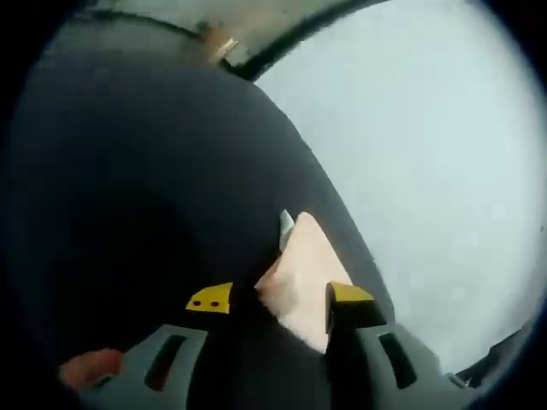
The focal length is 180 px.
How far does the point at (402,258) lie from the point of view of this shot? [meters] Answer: 0.604 m
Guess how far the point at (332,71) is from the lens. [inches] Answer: 18.5 in
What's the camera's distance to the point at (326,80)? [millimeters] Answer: 490 mm
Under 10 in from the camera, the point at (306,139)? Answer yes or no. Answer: no
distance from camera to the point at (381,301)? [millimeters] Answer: 467 mm
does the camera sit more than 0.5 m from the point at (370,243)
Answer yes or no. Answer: yes
